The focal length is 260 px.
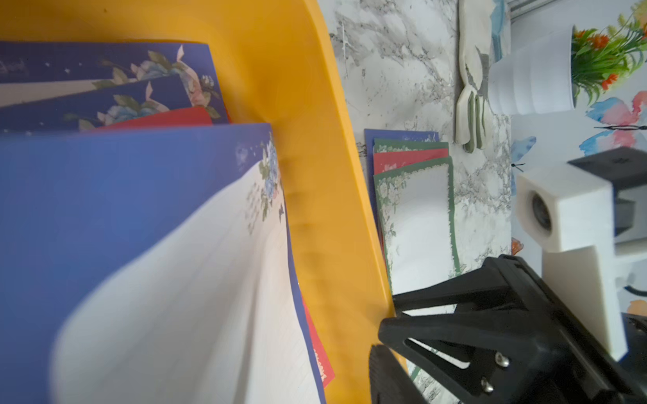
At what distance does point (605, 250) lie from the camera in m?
0.099

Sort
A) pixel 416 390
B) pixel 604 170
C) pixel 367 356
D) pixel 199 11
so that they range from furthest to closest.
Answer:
pixel 367 356, pixel 199 11, pixel 604 170, pixel 416 390

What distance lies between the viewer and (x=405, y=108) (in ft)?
1.046

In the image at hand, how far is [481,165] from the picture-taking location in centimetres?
51.1

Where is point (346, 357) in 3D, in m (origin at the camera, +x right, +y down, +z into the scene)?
(0.015, 0.099, 0.179)

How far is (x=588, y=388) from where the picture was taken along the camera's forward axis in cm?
11.5

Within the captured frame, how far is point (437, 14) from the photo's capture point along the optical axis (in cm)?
37.8

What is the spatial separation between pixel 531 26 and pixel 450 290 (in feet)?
2.625

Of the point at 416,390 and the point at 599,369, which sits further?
the point at 599,369

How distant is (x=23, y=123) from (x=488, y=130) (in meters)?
0.616

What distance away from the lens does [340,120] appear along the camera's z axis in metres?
0.128

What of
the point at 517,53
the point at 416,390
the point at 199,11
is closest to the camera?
the point at 416,390

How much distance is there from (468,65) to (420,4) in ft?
0.468

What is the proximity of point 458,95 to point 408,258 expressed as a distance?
271 mm

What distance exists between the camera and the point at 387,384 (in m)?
0.075

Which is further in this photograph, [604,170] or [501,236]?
[501,236]

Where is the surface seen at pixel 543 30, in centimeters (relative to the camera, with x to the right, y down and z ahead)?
(51.3, -37.7, 65.6)

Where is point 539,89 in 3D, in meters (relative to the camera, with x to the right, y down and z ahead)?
(0.365, -0.178, 0.473)

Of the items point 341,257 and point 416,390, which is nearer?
point 416,390

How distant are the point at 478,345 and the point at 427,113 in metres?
0.292

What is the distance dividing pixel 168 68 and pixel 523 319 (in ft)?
0.684

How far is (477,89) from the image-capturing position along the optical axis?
466 mm

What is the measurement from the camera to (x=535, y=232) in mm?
125
